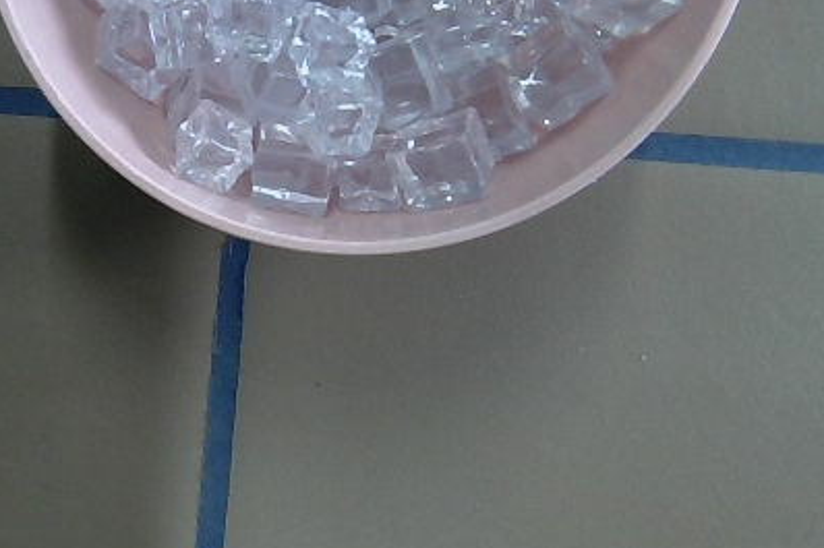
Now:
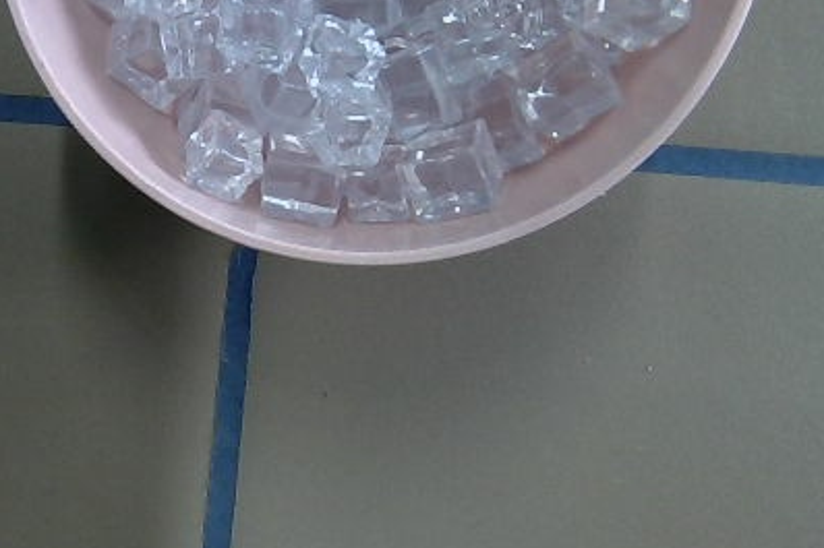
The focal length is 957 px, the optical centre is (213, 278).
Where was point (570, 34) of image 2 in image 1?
[561, 20]
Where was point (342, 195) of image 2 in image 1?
[333, 184]
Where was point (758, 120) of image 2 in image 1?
[752, 107]
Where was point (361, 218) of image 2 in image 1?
[352, 207]
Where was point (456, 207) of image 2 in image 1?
[448, 196]
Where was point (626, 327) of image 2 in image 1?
[619, 316]
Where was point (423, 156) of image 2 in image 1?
[414, 144]
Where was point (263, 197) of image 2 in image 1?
[254, 187]
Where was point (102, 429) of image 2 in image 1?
[95, 421]
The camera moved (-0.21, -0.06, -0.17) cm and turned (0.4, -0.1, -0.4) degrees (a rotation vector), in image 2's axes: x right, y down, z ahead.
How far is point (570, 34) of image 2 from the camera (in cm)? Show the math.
Same point in image 1: (561, 20)
Lens distortion: small
Without the rotation = (561, 20) rotated by (-0.4, 0.1, 0.4) degrees = (564, 29)
Parallax in x = 564 - 570 = -6 px, too small to triangulate
Depth ≈ 28.1 cm
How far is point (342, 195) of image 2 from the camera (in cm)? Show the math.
Same point in image 1: (333, 184)
Lens distortion: small
Without the rotation = (333, 184) rotated by (-0.4, 0.1, 0.4) degrees = (335, 192)
Parallax in x = 335 - 342 = -7 px, too small to triangulate
Depth ≈ 29.3 cm
